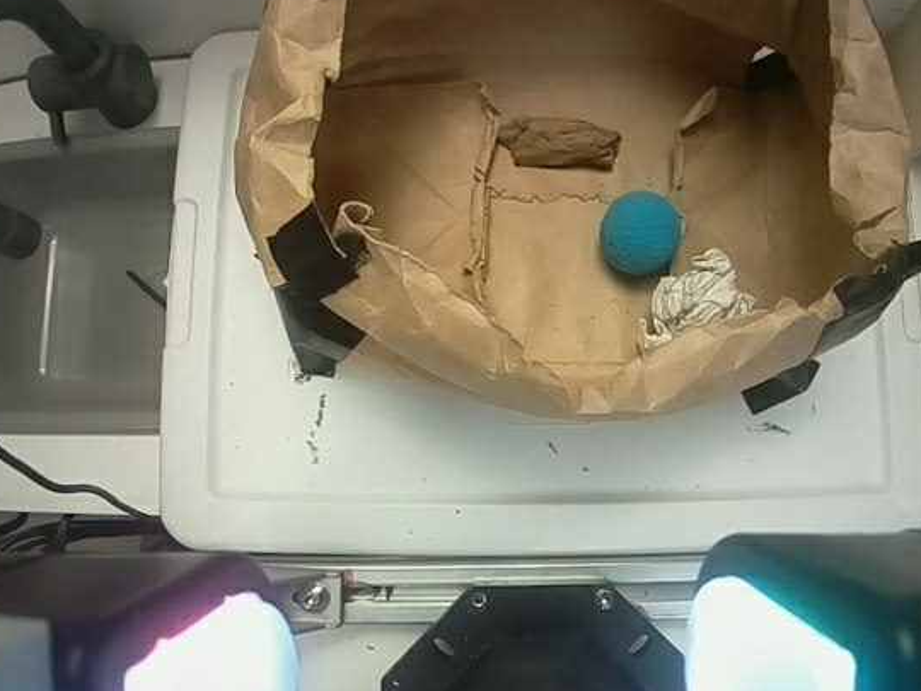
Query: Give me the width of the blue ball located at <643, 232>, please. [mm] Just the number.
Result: 38
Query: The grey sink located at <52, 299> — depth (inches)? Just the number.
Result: 14.6
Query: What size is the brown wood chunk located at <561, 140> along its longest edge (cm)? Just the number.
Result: 6.3
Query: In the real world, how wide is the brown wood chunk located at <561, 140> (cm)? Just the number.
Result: 2.4
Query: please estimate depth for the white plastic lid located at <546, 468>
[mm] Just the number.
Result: 280
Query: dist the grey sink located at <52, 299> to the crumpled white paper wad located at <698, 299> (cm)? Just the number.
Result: 41.0
